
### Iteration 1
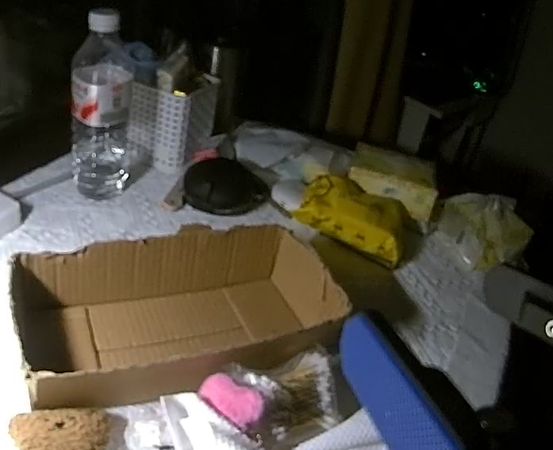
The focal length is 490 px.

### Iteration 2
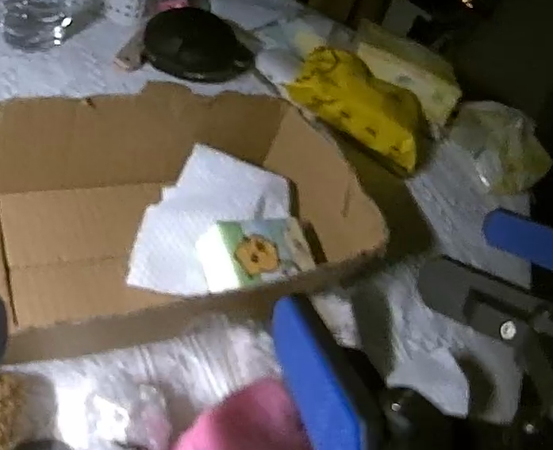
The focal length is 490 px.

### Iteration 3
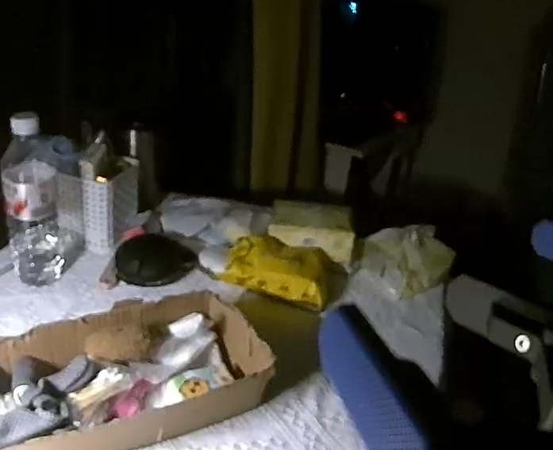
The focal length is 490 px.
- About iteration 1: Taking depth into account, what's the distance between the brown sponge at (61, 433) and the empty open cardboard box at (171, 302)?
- 0.188 metres
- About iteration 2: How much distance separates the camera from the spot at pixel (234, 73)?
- 0.456 metres
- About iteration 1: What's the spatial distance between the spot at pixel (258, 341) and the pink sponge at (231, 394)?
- 0.047 metres
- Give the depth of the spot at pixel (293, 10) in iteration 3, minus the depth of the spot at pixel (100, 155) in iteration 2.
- 0.673 metres
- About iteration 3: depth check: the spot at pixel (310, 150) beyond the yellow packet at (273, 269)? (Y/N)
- Y
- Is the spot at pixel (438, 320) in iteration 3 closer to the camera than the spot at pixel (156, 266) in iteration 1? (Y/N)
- N
